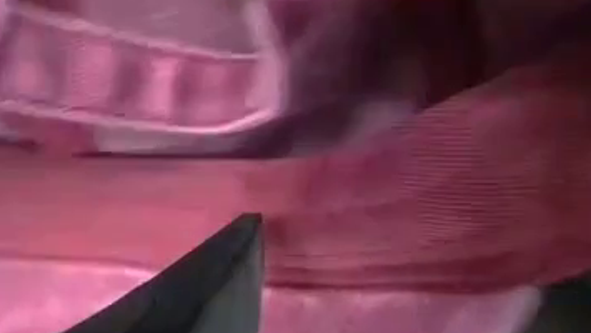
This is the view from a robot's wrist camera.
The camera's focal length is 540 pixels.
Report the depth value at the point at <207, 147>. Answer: approximately 12.9 centimeters
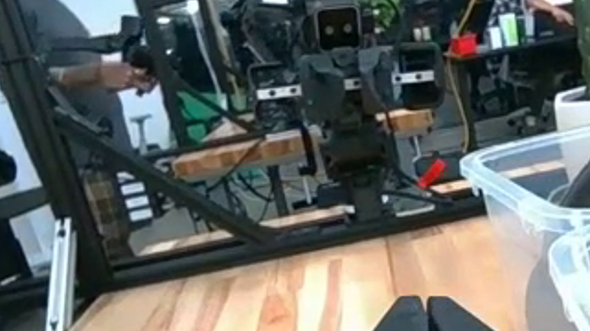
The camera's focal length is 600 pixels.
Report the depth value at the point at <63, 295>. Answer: approximately 72.1 centimeters
